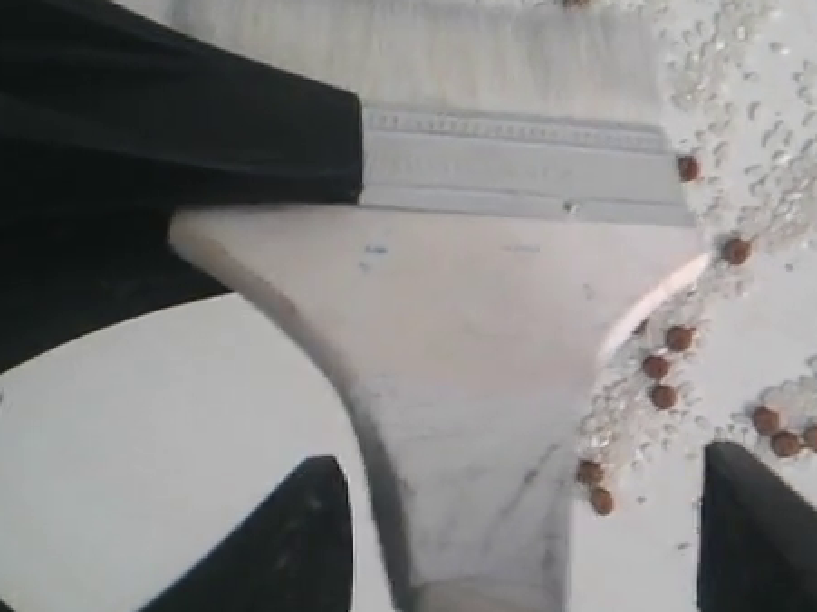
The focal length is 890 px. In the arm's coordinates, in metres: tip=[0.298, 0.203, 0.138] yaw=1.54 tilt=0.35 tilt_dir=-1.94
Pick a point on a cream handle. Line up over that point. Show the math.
Cream handle: pixel (475, 339)
Spot straight below the gripper: (519, 518)
Error right in the picture ~ -0.010 m
Error up in the picture ~ 0.021 m
Picture right, in the arm's axes = (cos(yaw), sin(yaw)) = (cos(1.54), sin(1.54)) = (0.031, 1.000)
Picture up, in the arm's axes = (-sin(yaw), cos(yaw)) = (-1.000, 0.031)
Move = error right * picture right + error up * picture up = -0.010 * (0.031, 1.000) + 0.021 * (-1.000, 0.031) = (-0.021, -0.009) m
Goal = tip + move = (0.298, 0.203) + (-0.021, -0.009) = (0.277, 0.194) m
Distance to move = sqrt((-0.021)**2 + (-0.009)**2) = 0.023 m
Lined up before moving (within 0.02 m)? 0.023 >= 0.02, so no
